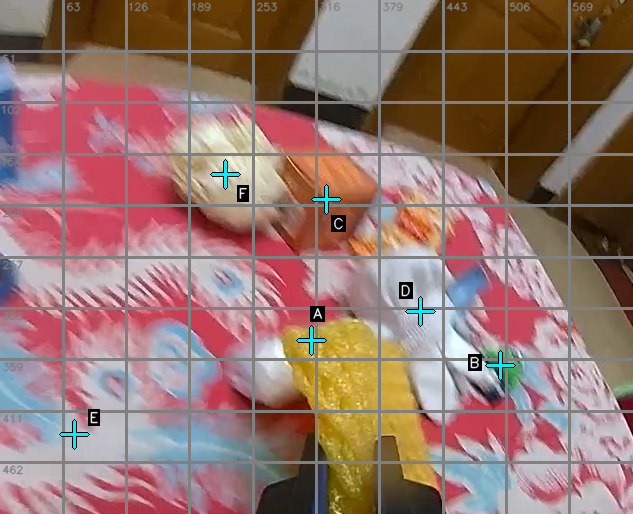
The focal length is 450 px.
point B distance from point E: 22.2 cm
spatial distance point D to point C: 7.8 cm
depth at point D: 20.3 cm
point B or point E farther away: Point B
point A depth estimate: 12.6 cm
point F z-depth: 22.7 cm
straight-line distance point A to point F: 12.9 cm
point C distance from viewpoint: 23.6 cm
